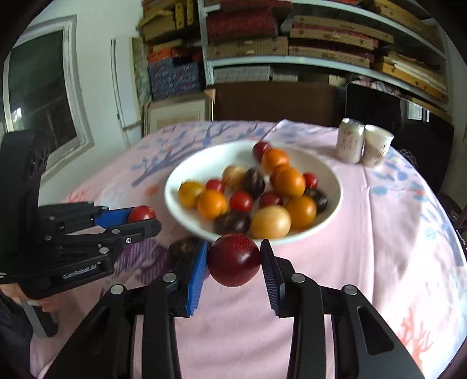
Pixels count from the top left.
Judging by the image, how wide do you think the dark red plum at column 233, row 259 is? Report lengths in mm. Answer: 38
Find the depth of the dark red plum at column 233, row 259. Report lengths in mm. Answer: 111
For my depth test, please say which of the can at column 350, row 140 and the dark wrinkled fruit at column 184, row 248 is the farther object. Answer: can
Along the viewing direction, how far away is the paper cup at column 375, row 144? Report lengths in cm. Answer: 28.2
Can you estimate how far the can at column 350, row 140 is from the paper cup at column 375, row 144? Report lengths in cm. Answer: 6.0
